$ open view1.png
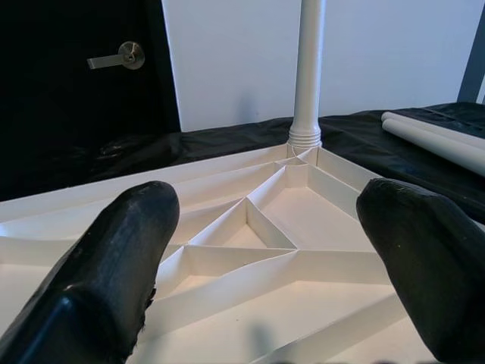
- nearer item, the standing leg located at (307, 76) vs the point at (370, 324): the point at (370, 324)
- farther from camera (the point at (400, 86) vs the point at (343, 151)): the point at (400, 86)
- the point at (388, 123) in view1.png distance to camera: 71.8 cm
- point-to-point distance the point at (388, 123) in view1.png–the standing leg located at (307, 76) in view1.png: 33.5 cm
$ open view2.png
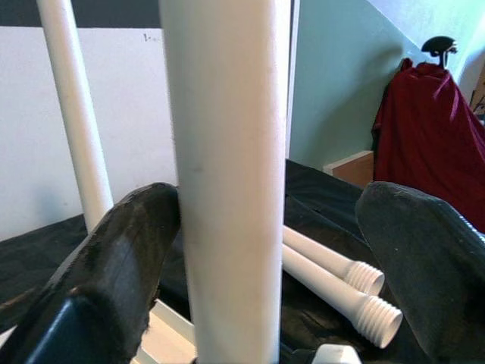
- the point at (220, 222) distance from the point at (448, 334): 5.7 cm
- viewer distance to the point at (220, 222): 8.3 cm
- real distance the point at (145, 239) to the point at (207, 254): 2.3 cm
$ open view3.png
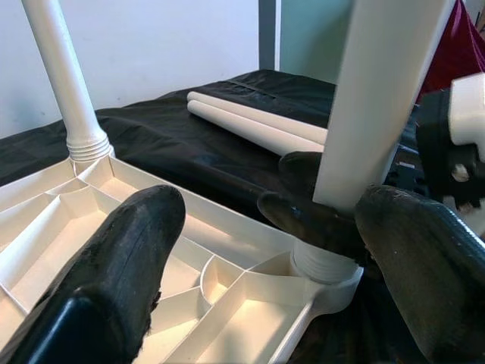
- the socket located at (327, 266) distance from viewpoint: 19.6 cm
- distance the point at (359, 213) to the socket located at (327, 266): 10.7 cm
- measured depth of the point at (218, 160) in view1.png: 44.0 cm
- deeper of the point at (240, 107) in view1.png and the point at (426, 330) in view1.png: the point at (240, 107) in view1.png
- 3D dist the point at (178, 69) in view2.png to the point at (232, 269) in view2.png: 5.5 cm
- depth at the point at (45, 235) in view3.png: 28.0 cm
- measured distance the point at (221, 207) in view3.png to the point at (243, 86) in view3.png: 60.2 cm
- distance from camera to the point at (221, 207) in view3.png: 28.0 cm
